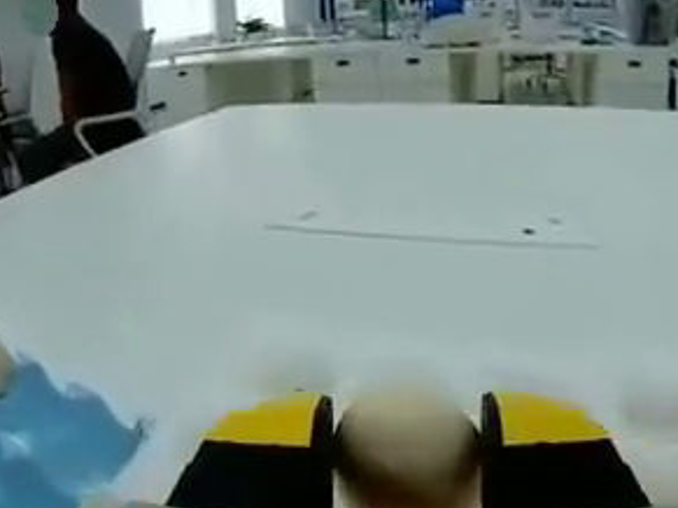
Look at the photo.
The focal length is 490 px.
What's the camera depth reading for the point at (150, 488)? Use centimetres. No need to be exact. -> 16
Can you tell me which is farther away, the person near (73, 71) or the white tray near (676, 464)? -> person
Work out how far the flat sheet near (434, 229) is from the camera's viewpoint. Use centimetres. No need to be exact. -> 41
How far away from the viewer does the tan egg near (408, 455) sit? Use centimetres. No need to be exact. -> 10
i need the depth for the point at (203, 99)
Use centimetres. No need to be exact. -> 302
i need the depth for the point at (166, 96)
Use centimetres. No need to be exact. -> 313
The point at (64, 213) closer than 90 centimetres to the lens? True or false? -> true
